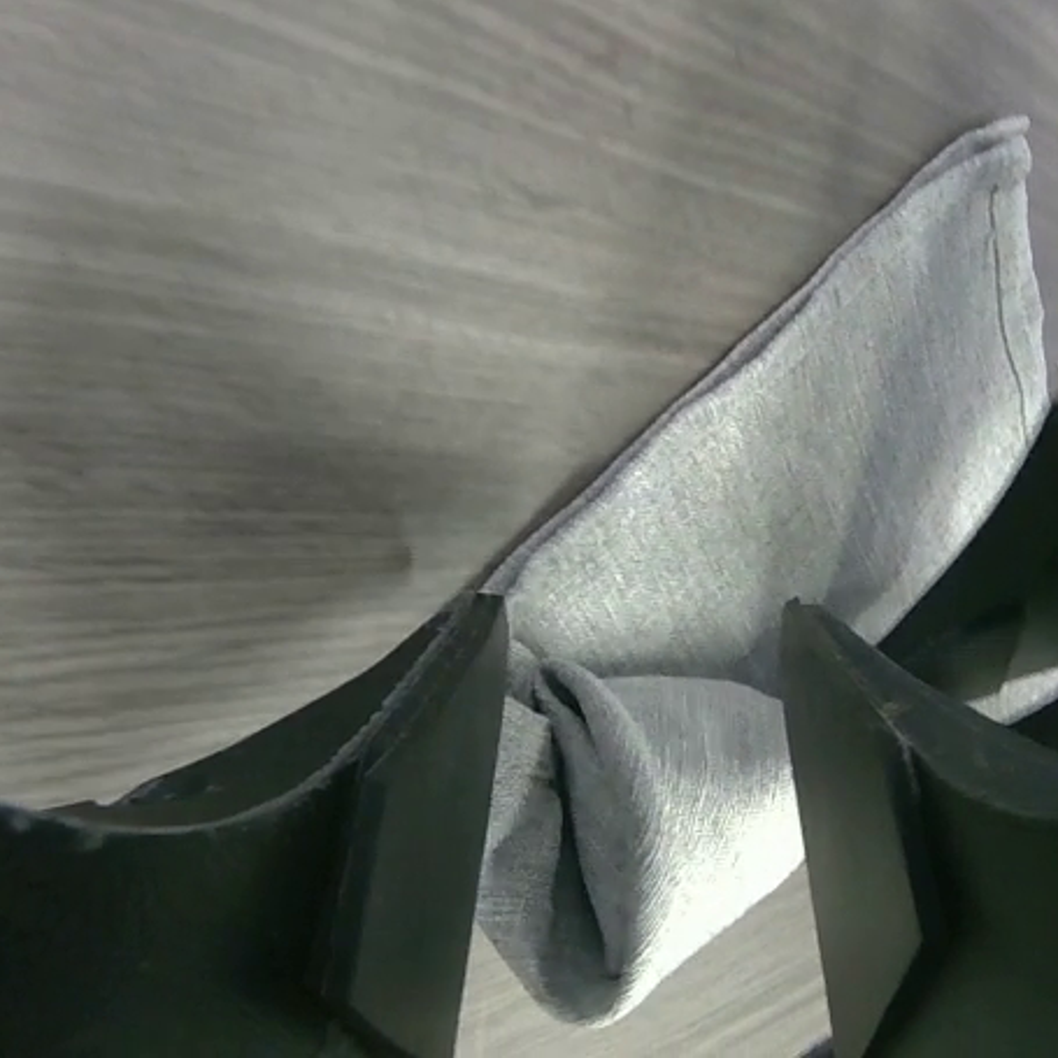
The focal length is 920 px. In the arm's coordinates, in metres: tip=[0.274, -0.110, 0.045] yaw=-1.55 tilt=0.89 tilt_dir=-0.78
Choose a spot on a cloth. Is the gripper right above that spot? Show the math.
Cloth: pixel (854, 440)
Spot straight below the gripper: (522, 560)
Gap right in the picture ≈ 0.102 m
Gap up in the picture ≈ 0.008 m
Picture right, in the arm's axes = (cos(yaw), sin(yaw)) = (cos(-1.55), sin(-1.55)) = (0.021, -1.000)
Picture up, in the arm's axes = (-sin(yaw), cos(yaw)) = (1.000, 0.021)
Move = gap right × picture right + gap up × picture up = 0.102 × (0.021, -1.000) + 0.008 × (1.000, 0.021) = (0.010, -0.102) m
New position = tip + move = (0.274, -0.110) + (0.010, -0.102) = (0.284, -0.212) m
Distance to move = √(0.010² + (-0.102)²) = 0.102 m
Lined up (within 0.02 m)? 0.102 ≥ 0.02, so no
